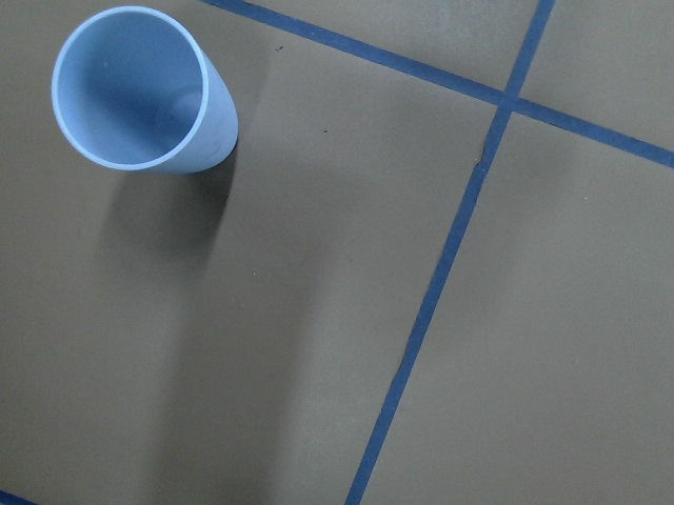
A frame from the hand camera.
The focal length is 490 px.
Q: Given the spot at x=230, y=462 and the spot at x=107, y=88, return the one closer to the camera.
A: The spot at x=107, y=88
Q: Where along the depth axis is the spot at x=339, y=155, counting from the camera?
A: 33.6cm
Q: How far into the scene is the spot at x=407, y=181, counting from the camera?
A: 33.5cm
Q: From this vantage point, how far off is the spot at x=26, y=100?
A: 34.6cm
